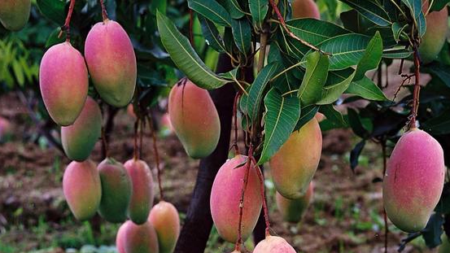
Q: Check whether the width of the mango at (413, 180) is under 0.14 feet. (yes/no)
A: no
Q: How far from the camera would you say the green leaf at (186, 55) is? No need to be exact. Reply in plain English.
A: Measured from the camera, the green leaf at (186, 55) is 5 feet away.
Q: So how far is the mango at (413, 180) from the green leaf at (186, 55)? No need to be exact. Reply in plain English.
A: The green leaf at (186, 55) lies at a distance from the mango at (413, 180) of about 1 foot.
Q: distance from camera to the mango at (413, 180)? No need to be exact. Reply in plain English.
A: From the lens, the mango at (413, 180) is about 5 feet away.
